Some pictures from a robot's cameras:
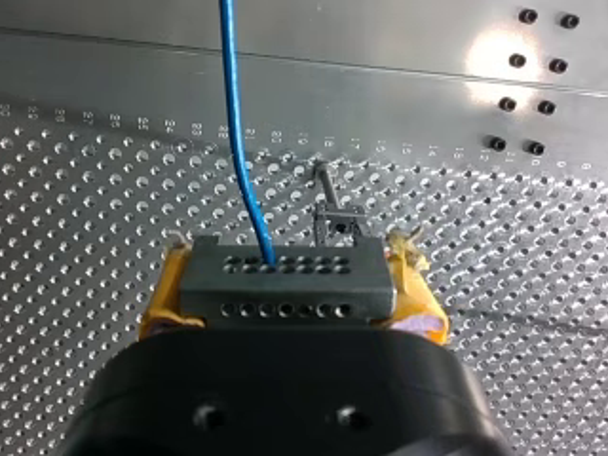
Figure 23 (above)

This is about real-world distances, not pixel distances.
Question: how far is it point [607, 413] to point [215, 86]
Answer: 45.9 cm

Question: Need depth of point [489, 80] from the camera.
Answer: 43.0 cm

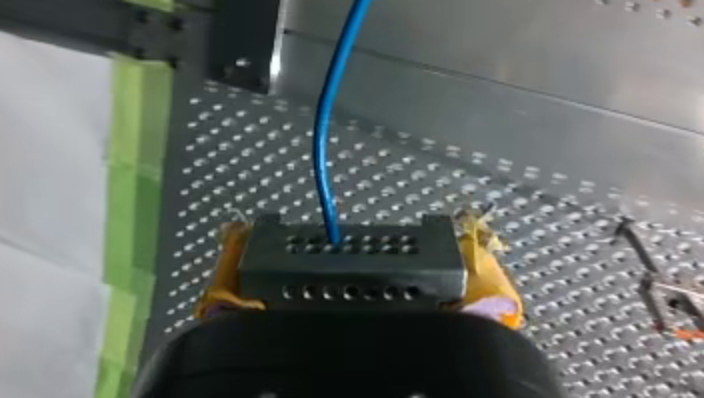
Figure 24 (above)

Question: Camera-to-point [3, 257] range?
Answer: 58.8 cm

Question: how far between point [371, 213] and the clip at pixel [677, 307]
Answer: 24.3 cm

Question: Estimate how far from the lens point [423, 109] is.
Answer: 45.7 cm

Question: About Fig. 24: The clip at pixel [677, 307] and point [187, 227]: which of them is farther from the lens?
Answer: Point [187, 227]

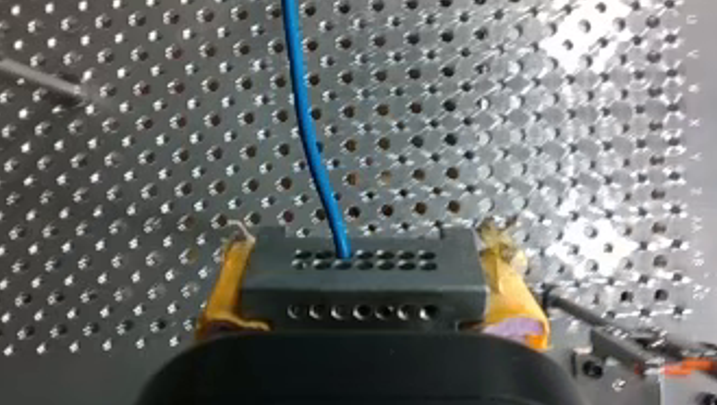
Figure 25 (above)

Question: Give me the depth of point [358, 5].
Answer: 39.5 cm

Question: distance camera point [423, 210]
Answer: 39.9 cm

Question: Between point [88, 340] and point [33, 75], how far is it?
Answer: 16.2 cm

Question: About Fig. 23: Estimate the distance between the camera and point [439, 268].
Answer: 48.0 cm

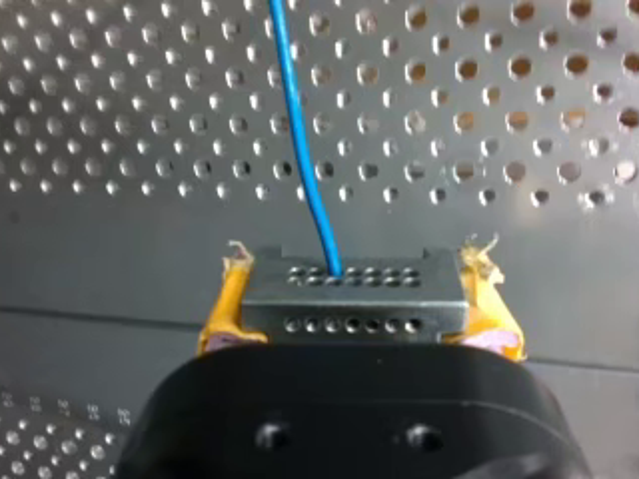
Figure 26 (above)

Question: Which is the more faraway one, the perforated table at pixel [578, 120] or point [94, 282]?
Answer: Point [94, 282]

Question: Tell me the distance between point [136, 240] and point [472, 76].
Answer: 18.1 cm

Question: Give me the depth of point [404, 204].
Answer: 25.9 cm

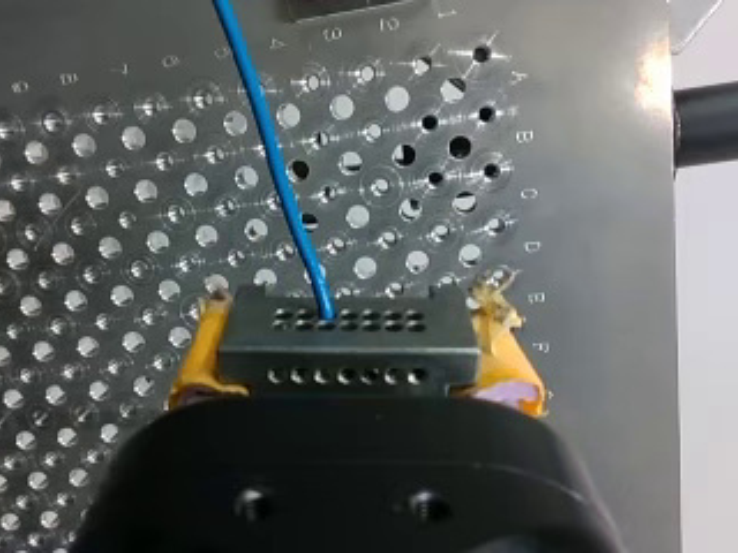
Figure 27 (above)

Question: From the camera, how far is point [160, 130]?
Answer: 28.3 cm

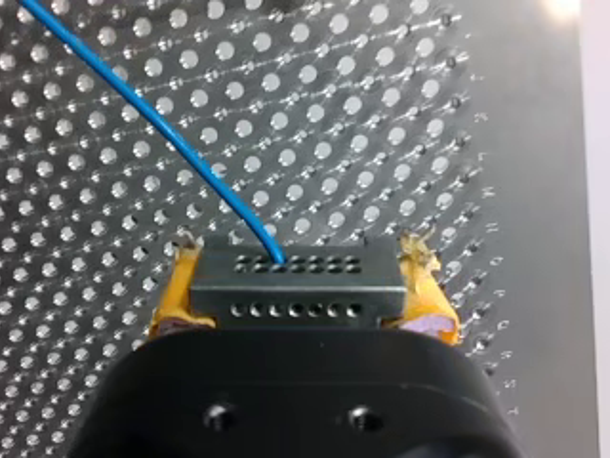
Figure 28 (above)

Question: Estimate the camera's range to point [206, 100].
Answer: 34.1 cm

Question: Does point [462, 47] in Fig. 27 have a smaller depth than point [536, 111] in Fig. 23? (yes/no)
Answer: Yes

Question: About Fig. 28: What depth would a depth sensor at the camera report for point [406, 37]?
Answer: 32.0 cm

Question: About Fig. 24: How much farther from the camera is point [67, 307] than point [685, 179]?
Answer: 16.0 cm

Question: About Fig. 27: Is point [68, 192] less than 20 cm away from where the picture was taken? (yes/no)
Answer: No

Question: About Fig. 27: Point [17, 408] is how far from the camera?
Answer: 32.0 cm

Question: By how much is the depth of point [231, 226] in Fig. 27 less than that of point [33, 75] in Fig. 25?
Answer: 10.8 cm

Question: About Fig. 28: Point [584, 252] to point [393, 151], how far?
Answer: 13.1 cm

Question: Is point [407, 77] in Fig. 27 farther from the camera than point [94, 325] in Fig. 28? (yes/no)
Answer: No

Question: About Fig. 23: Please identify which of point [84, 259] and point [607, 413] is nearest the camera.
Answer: Point [84, 259]

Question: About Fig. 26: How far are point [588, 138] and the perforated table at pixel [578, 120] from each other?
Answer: 0.8 cm

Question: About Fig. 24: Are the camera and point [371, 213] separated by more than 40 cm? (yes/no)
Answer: Yes

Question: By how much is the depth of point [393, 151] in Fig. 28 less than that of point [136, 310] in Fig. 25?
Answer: 5.8 cm

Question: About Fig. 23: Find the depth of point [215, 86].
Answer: 42.0 cm

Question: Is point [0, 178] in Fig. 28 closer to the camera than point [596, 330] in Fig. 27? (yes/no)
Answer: No

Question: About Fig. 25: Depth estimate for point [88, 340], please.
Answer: 39.8 cm

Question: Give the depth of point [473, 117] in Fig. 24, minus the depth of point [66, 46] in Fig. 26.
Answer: 15.1 cm

